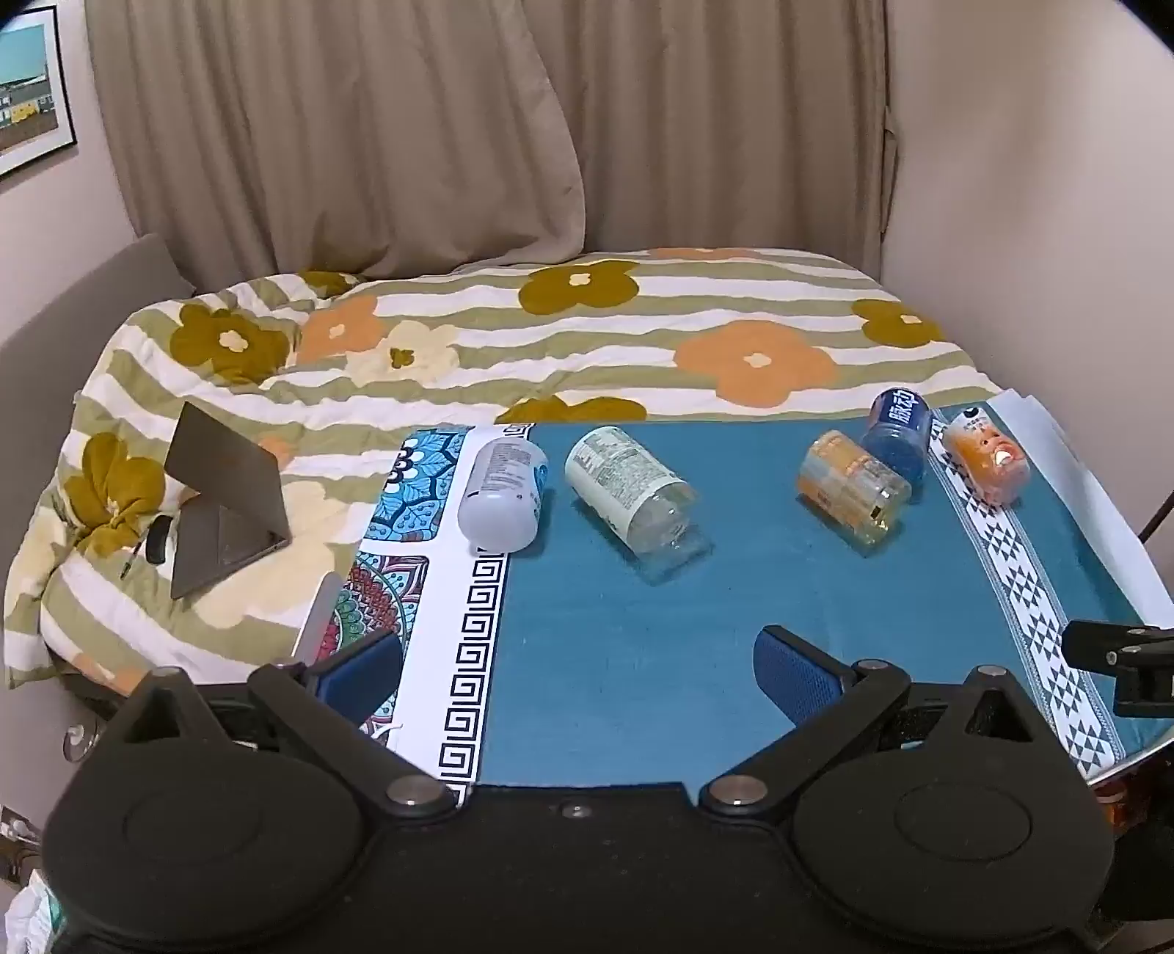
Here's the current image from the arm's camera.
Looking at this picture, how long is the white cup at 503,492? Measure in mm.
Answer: ~95 mm
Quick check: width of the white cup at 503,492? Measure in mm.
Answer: ~57 mm
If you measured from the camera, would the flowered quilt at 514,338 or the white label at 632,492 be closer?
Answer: the white label
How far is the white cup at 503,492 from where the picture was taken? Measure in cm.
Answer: ~39.4 cm
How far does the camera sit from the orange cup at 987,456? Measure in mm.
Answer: ~388 mm
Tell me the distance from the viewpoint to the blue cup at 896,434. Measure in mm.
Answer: ~398 mm
